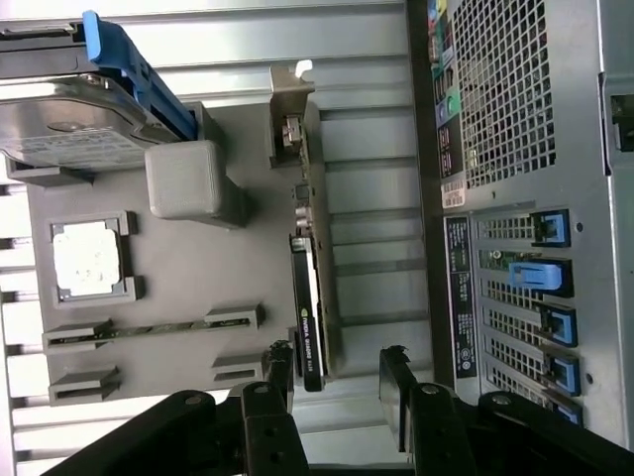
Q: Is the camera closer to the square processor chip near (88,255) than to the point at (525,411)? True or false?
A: false
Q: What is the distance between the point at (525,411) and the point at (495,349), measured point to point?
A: My estimate is 0.187 meters.
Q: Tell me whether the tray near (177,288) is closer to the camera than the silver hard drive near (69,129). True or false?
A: false
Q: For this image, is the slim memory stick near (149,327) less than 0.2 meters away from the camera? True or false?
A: false
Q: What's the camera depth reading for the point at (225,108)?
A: Depth: 0.289 meters.
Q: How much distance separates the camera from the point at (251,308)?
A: About 0.274 meters from the camera.
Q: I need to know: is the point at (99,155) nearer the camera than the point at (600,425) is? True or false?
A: false
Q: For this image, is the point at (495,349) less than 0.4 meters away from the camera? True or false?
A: true
